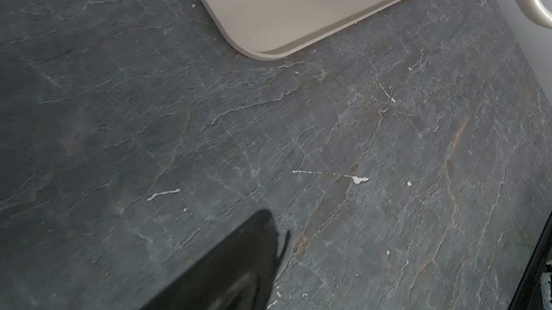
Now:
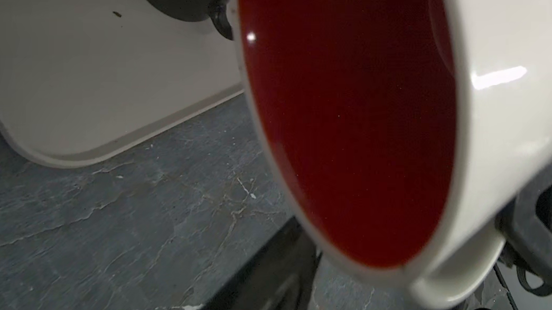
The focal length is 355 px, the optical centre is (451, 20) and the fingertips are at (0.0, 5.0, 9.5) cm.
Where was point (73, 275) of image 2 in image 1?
[277, 139]
